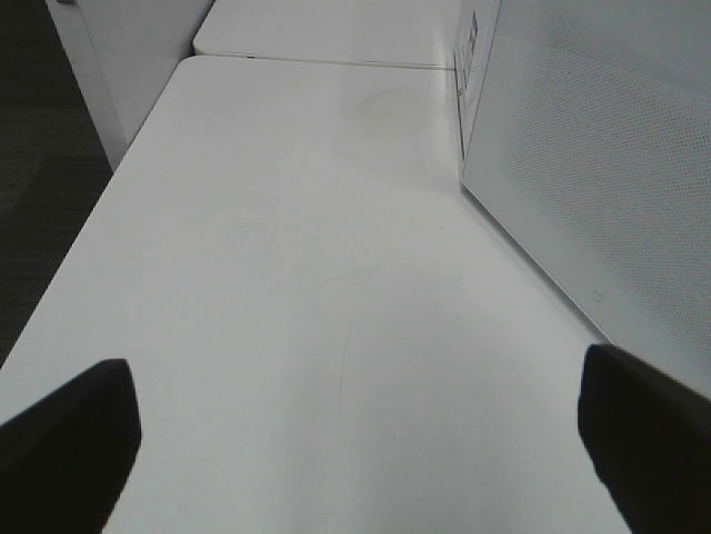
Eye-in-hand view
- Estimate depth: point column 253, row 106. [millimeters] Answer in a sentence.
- The z-distance from the camera to point column 253, row 106 is 634 millimeters.
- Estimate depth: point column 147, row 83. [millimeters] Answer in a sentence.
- The z-distance from the camera to point column 147, row 83 is 610 millimeters.
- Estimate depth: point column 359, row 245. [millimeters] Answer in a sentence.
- The z-distance from the camera to point column 359, row 245 is 490 millimeters.
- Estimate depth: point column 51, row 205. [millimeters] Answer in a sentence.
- The z-distance from the camera to point column 51, row 205 is 1497 millimeters.
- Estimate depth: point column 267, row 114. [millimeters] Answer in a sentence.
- The z-distance from the camera to point column 267, row 114 is 624 millimeters.
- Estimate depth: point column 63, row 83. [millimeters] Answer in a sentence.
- The z-distance from the camera to point column 63, row 83 is 1898 millimeters.
